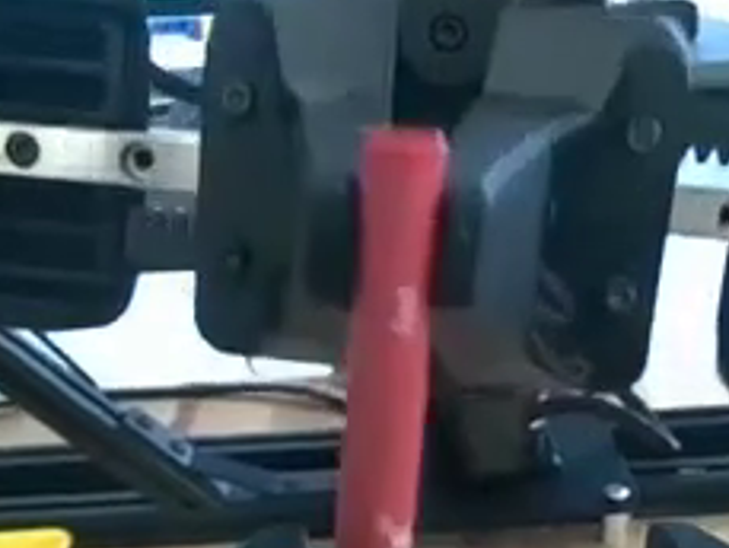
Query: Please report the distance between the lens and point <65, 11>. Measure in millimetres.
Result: roughly 177 millimetres
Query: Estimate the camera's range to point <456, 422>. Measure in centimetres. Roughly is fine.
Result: roughly 46 centimetres
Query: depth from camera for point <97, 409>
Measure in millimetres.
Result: roughly 457 millimetres
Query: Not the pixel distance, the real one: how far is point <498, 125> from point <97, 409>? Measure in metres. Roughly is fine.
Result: roughly 0.36 metres
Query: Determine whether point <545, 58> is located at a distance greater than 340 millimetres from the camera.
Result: no
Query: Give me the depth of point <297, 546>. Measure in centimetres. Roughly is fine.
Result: roughly 10 centimetres
